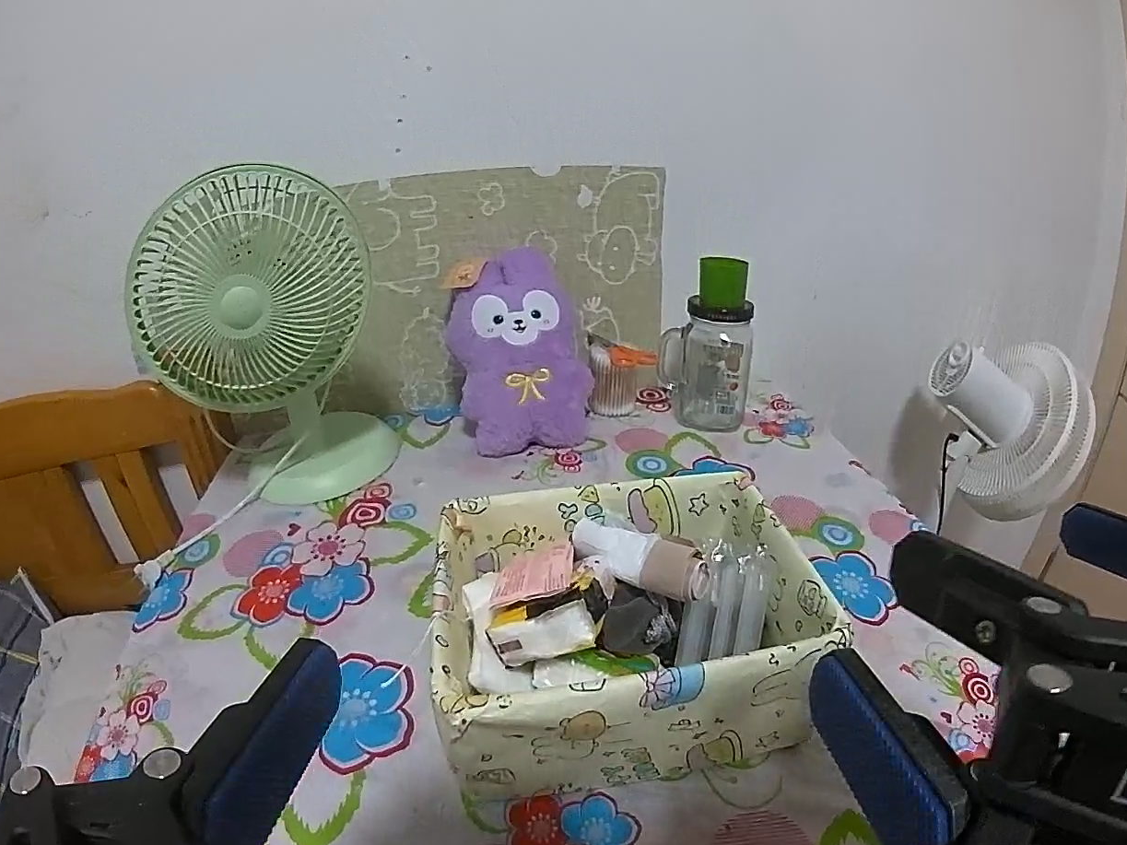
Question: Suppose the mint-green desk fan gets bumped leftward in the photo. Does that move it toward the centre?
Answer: No

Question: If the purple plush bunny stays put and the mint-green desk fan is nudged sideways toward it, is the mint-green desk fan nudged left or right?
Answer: Right

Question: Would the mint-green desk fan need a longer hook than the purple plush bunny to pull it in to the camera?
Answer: No

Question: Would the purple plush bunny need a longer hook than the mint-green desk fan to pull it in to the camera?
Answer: Yes

